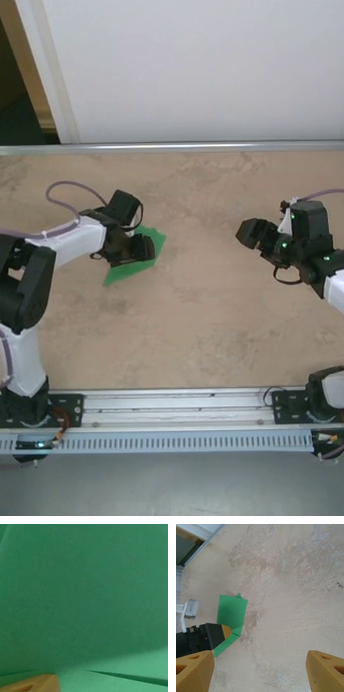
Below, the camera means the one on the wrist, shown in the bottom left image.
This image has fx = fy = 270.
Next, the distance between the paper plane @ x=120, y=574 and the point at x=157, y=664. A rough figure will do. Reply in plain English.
Roughly 4 cm in a straight line.
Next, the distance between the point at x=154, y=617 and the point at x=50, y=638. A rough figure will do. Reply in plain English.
Roughly 4 cm in a straight line.
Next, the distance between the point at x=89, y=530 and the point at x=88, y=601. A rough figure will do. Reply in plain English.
Roughly 2 cm in a straight line.
